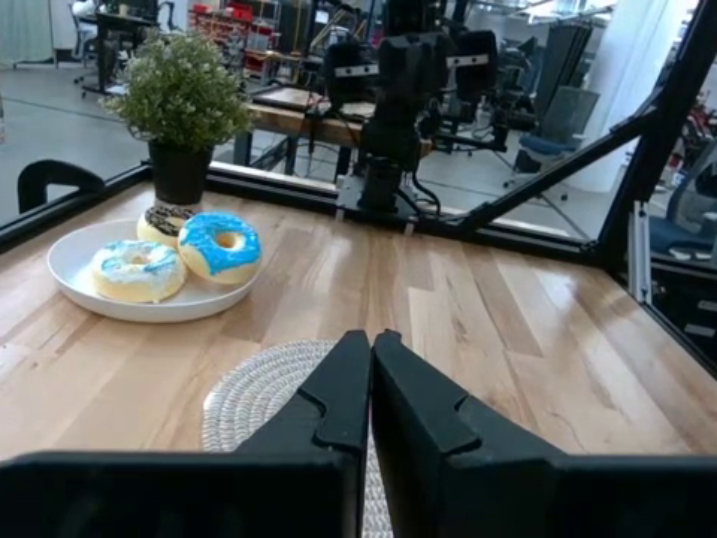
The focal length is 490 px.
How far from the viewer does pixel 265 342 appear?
397mm

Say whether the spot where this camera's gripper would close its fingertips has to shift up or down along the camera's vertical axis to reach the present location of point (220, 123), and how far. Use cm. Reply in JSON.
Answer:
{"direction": "up", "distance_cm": 20.2}

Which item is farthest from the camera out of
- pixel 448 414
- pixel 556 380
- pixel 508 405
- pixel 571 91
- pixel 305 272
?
pixel 571 91

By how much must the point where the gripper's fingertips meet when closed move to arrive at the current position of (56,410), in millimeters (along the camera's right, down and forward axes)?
(-188, 66, 172)

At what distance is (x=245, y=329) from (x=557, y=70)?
3985 mm

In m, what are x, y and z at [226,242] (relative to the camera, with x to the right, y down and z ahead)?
(-0.129, -0.025, 0.466)

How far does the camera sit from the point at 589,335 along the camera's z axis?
0.541m

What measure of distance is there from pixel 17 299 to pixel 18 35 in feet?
15.858

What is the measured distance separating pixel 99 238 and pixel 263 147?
192.4cm

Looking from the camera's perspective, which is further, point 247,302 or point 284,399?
point 247,302

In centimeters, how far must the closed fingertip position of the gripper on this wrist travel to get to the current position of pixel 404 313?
39.0

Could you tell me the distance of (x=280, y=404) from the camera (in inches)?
12.83

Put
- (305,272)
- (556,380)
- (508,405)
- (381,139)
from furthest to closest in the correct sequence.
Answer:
(381,139) → (305,272) → (556,380) → (508,405)

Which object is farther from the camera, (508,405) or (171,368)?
(508,405)

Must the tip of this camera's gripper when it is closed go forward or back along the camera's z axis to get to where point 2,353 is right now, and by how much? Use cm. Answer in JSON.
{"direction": "forward", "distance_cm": 20.6}

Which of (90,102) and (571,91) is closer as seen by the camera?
(571,91)

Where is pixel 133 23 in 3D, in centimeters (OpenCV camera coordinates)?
(-189.0, -206.4, 395.7)

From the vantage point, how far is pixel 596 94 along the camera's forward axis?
3.856 meters

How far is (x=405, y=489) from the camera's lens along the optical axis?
2.96 inches

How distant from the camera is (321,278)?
53.1cm

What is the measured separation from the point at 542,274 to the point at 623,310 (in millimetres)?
108

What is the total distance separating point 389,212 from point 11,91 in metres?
4.304

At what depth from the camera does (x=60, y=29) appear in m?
4.235

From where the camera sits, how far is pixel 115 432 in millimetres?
278

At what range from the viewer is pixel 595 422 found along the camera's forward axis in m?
0.396

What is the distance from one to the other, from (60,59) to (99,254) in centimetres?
501.4

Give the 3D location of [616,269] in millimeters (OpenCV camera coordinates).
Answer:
(390, 2, 753)
